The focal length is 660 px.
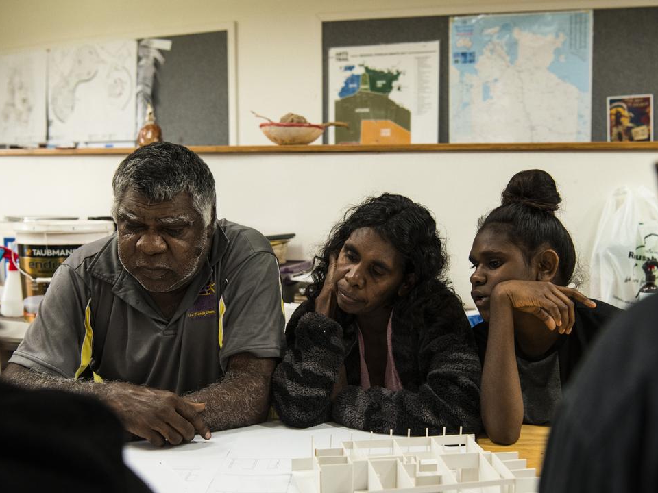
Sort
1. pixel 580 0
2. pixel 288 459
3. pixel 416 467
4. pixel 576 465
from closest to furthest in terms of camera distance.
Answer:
pixel 576 465 → pixel 416 467 → pixel 288 459 → pixel 580 0

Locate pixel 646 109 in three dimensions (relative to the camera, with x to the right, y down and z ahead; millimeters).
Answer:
(2032, -877, 4159)

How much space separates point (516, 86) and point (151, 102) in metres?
2.74

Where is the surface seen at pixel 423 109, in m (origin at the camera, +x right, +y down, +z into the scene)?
(0.64, -0.93, 4.47)

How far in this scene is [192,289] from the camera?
6.15ft

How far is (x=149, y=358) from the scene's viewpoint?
1.87m

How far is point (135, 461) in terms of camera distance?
135 centimetres

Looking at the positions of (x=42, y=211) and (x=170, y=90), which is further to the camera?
(x=170, y=90)

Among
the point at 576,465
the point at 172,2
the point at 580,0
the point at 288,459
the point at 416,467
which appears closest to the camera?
the point at 576,465

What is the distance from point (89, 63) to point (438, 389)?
4.63m

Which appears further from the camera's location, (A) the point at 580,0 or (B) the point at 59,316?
(A) the point at 580,0

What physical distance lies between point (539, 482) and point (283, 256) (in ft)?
6.79

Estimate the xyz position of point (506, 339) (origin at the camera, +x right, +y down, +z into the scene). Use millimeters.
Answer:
(432, 228, 1597)

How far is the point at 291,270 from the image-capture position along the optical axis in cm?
258

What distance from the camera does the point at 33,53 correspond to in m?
5.50

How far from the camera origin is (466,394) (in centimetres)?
158

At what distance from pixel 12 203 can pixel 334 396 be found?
6.53 feet

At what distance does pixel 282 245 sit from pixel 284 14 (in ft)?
8.95

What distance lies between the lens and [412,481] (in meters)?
1.10

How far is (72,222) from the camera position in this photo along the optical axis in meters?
2.40

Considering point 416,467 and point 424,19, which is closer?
point 416,467

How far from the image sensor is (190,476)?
127 cm

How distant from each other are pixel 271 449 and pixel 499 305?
66cm
